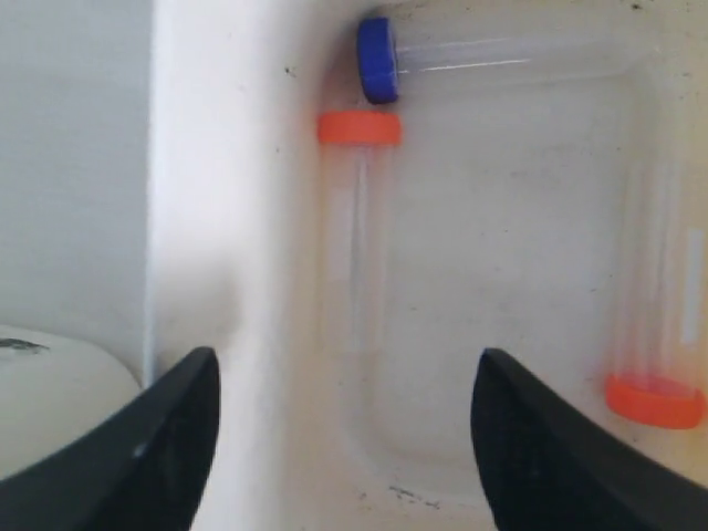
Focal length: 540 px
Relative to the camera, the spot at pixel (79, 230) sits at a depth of 27.6 cm.
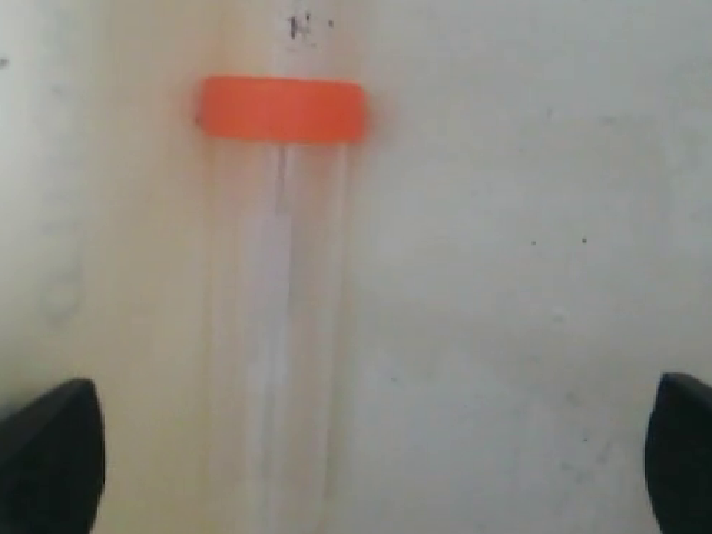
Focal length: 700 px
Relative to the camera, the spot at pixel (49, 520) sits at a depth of 8.8 cm.
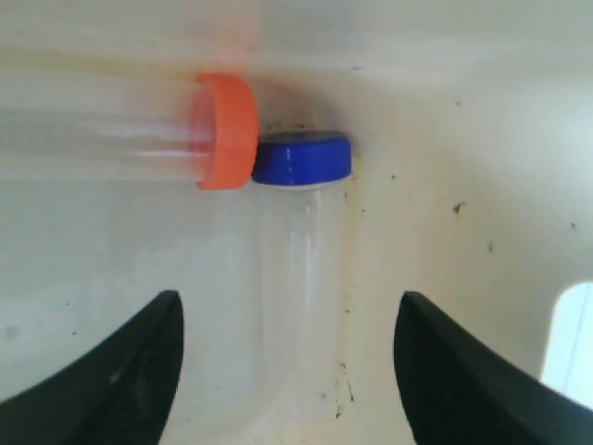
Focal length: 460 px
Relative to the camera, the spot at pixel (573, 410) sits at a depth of 6.9 cm.
